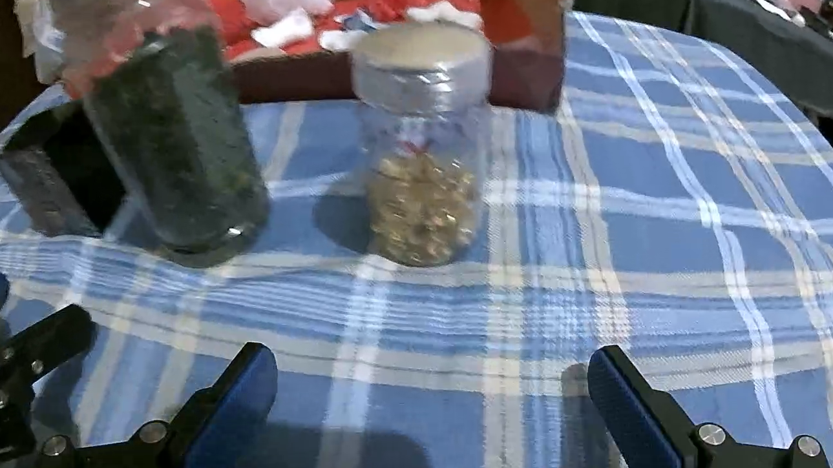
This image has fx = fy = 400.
the gold-filled jar real width: 0.038 m
